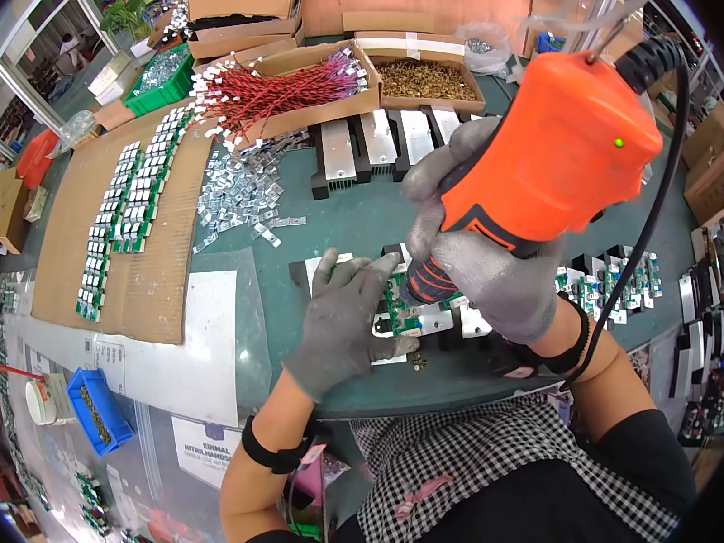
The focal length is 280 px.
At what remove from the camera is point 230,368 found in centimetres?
32.9

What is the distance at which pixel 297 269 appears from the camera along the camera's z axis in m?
0.333

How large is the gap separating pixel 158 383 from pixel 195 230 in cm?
25.3

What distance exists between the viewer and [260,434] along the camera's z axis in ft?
0.750

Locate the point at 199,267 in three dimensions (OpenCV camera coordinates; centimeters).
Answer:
(-24.6, -0.4, 37.4)

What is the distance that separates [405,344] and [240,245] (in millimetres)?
267

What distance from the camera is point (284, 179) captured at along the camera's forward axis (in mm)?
403

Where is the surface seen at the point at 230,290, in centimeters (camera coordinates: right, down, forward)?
(-18.4, 2.9, 36.1)

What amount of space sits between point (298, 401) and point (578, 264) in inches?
17.71

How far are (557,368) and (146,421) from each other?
554 millimetres

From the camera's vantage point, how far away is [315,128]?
390 mm

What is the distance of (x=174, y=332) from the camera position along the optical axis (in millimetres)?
335

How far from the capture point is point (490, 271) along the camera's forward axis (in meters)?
0.100

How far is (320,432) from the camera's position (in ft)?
0.945

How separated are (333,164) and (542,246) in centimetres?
32.4

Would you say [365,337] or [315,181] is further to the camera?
[315,181]

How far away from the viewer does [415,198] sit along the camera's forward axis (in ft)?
0.427

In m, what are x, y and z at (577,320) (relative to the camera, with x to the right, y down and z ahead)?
(0.176, 0.042, 0.175)

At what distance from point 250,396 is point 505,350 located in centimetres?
30.7
